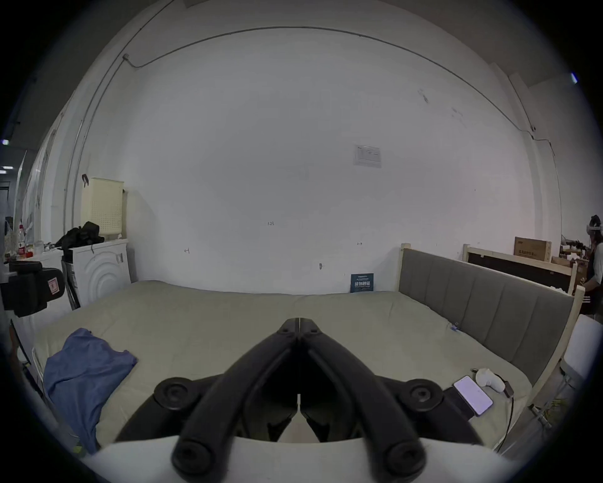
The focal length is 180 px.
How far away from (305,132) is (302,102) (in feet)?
0.939

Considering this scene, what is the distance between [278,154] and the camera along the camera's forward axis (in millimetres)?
1115

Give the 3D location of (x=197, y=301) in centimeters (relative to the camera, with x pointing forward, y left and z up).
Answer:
(90.1, 61.4, -35.1)

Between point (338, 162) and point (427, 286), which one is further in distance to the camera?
point (338, 162)

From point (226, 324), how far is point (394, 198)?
132.8 cm

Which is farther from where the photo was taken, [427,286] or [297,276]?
[297,276]

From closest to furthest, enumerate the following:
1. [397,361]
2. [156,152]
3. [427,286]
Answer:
[397,361] < [427,286] < [156,152]

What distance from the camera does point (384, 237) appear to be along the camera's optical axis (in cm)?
120.9

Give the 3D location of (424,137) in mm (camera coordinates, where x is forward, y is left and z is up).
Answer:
(1150, -1078, 913)

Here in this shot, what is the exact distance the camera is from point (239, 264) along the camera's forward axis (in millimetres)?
1166

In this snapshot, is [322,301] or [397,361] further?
[322,301]

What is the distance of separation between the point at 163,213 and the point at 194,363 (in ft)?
3.811

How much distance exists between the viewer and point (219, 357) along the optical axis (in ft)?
1.593

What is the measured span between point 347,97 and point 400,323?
158.3 cm

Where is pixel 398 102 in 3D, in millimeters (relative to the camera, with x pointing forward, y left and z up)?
(1105, -856, 1237)

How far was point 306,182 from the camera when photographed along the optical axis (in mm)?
1147

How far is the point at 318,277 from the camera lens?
120.6cm

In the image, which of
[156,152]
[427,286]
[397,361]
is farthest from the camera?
[156,152]

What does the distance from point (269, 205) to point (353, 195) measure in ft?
1.882

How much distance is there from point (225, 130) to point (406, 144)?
1.417 metres

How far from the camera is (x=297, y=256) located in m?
1.186

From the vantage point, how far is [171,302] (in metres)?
0.815

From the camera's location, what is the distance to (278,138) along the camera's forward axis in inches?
43.37
